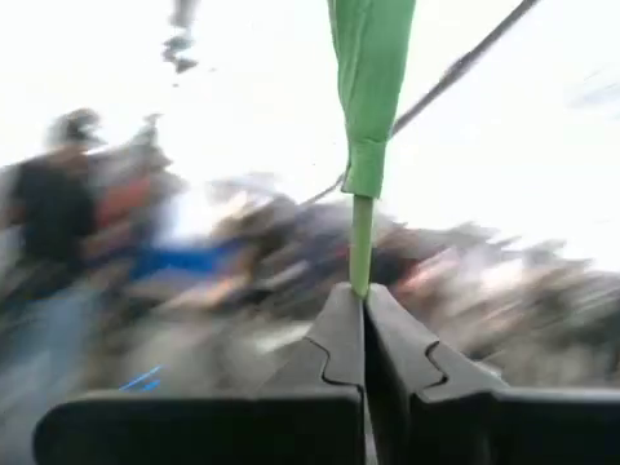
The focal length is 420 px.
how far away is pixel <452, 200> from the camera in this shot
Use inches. 107.1 in
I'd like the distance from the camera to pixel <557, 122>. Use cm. 262.2 cm
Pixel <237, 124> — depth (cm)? 245.0 cm
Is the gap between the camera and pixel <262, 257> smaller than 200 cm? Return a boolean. false
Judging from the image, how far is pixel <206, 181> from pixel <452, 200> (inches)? 61.6 in
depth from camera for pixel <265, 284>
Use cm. 244.1 cm
